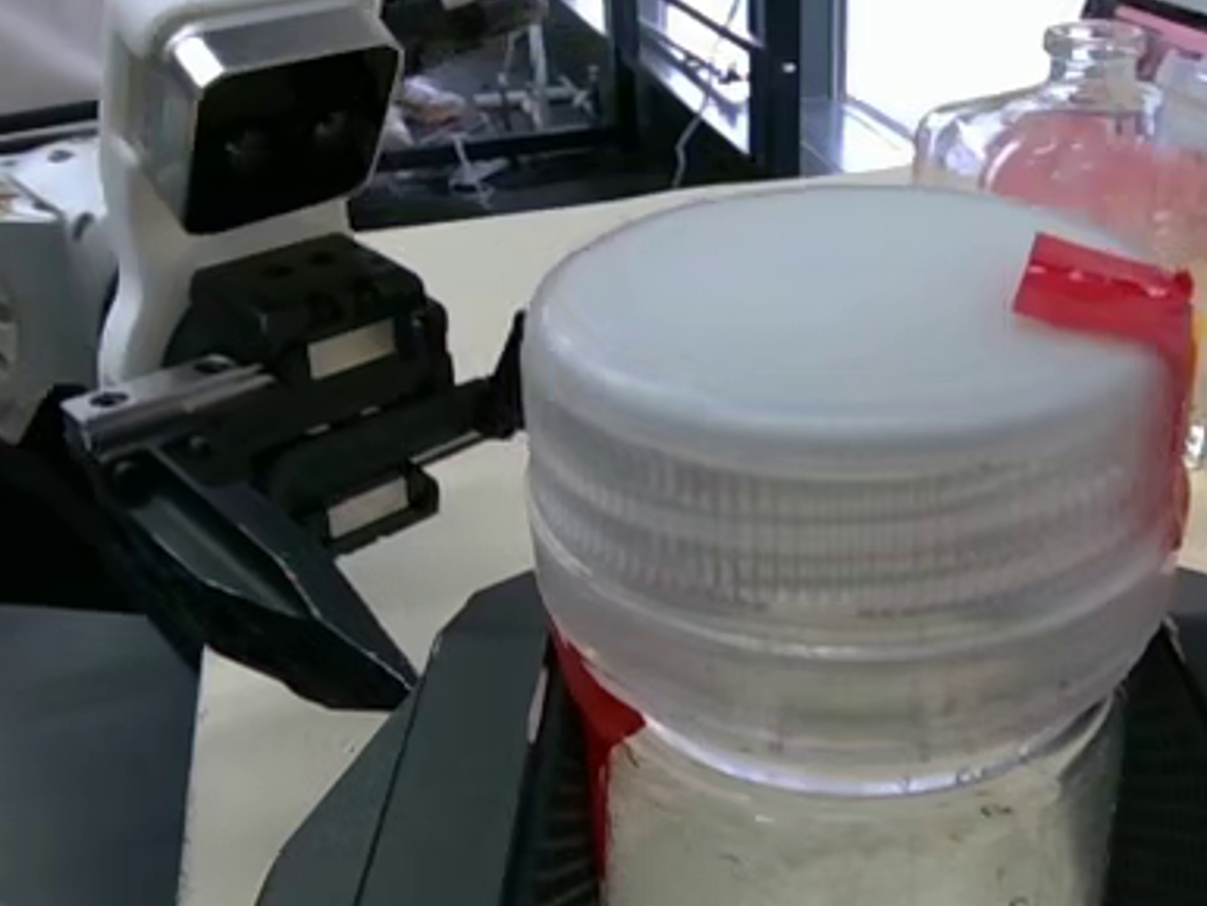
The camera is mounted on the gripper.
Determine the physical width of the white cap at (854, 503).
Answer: ~3.5 centimetres
